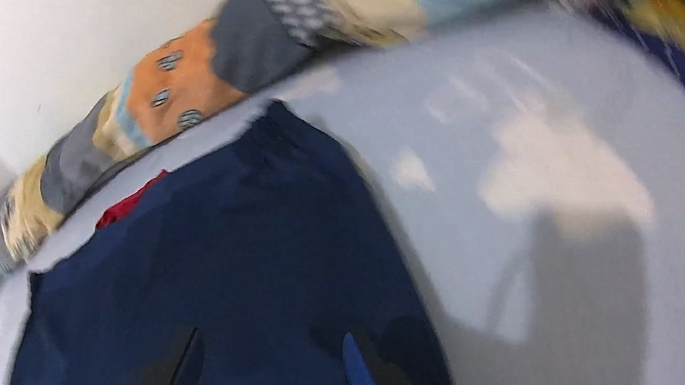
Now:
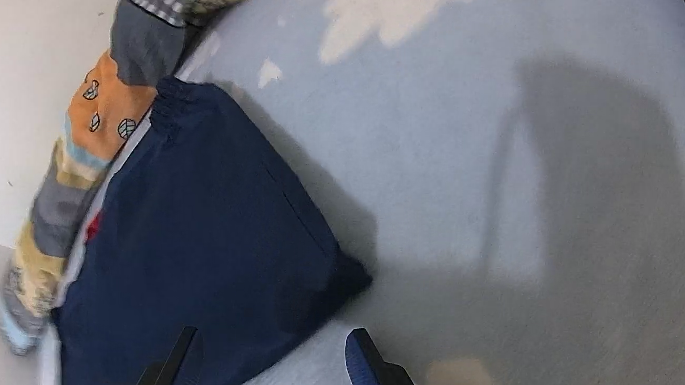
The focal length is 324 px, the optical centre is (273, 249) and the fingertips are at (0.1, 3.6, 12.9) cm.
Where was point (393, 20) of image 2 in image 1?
[570, 201]
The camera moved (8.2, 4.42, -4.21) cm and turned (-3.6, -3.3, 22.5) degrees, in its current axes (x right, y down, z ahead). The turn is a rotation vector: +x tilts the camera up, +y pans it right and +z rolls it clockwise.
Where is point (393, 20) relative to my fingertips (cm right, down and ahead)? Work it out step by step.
Match in image 1: (570, 201)
Lens distortion: too large to triangulate
Estimated depth ≈ 15.8 cm
Right of the camera ≈ 7.7 cm
Down from the camera ≈ -14.7 cm
From the fingertips = (right, down, depth) − fingertips = (7.7, -14.7, 15.8) − (0.1, 3.6, 12.9) = (7.6, -18.3, 2.9) cm
Between the fingers? no
